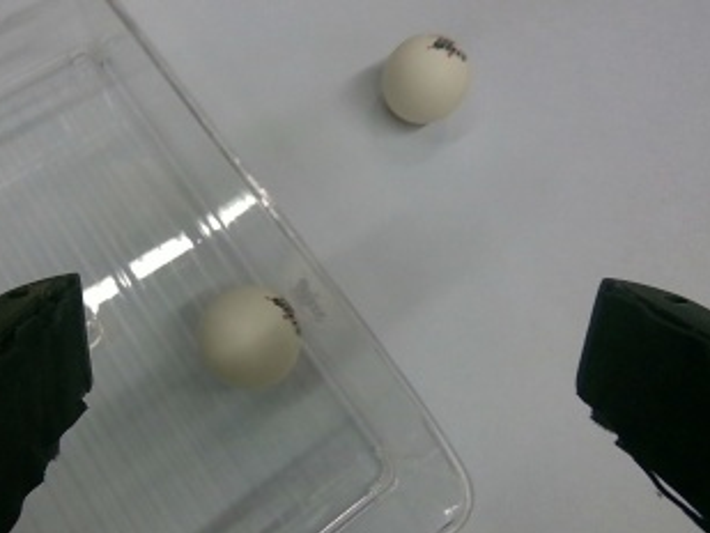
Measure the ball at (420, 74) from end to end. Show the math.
Physical size: about 3.8 cm
Endpoints: (395, 49), (455, 110)
Apparent size = sqrt((455 - 395)^2 + (110 - 49)^2) = 86 px
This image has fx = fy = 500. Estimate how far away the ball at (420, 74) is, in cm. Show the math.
Depth = focal length * physical size / apparent size = 500 * 3.8 / 86 = 22.1 cm
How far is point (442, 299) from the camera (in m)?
0.226
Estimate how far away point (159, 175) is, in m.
0.233
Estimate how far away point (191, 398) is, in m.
0.209
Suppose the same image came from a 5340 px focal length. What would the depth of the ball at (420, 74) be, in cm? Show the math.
Depth = focal length * physical size / apparent size = 5340 * 3.8 / 86 = 236.0 cm
